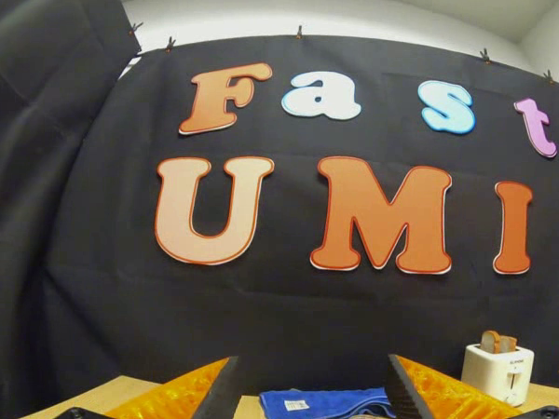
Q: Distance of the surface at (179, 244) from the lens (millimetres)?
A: 651
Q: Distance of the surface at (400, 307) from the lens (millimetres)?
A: 596
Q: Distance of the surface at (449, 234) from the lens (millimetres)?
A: 627
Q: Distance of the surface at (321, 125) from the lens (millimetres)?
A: 757
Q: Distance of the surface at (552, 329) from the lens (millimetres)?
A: 507
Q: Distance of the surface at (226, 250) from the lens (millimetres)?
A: 641
